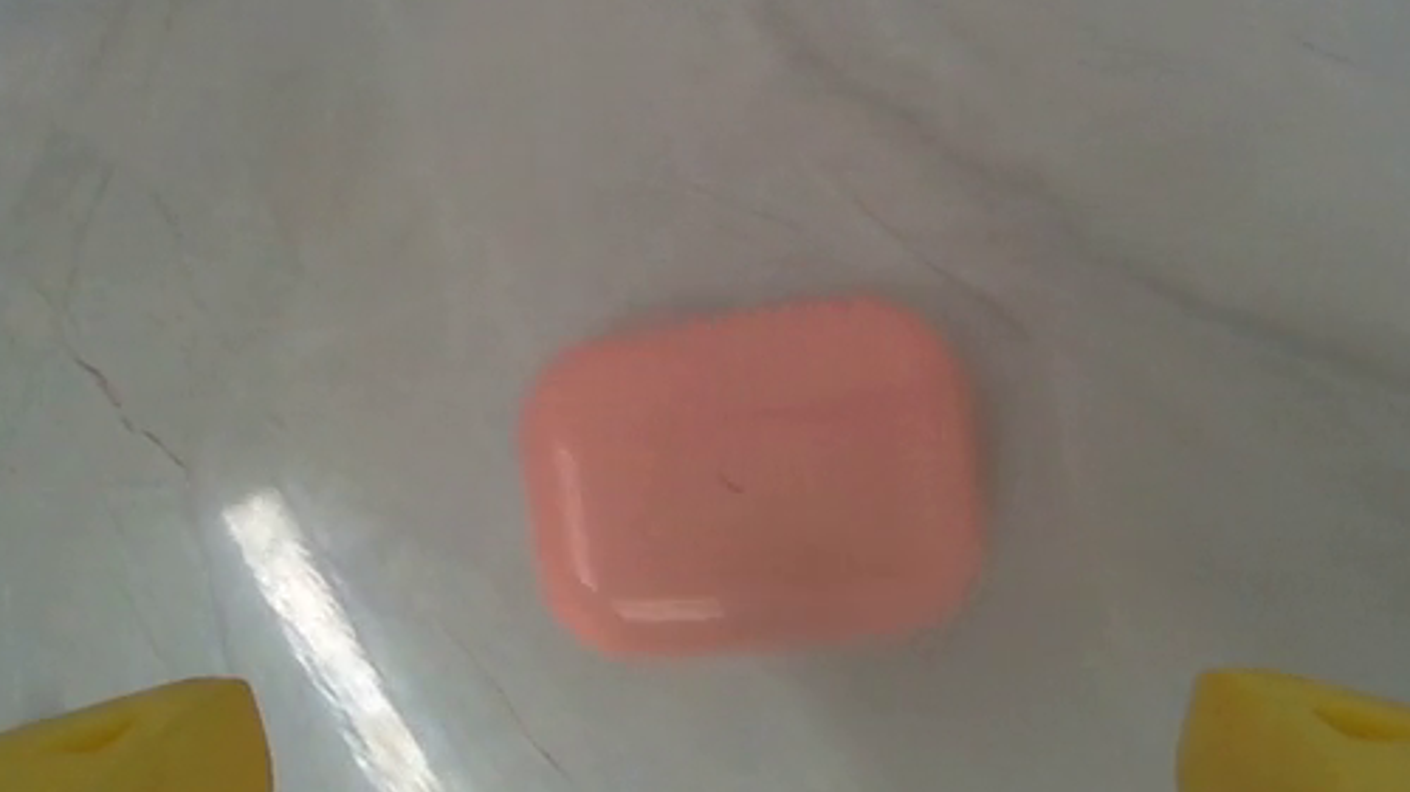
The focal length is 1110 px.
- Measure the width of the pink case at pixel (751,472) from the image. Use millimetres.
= 59
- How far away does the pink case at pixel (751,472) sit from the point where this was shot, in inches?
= 5.5
